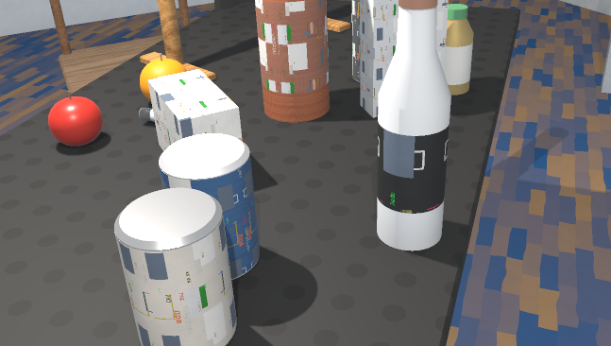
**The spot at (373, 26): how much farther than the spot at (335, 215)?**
5.0 inches

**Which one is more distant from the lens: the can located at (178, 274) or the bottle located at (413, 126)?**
the bottle

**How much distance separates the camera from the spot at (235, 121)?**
25.8 inches

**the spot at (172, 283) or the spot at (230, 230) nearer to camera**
the spot at (172, 283)

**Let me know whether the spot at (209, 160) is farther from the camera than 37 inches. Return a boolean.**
false

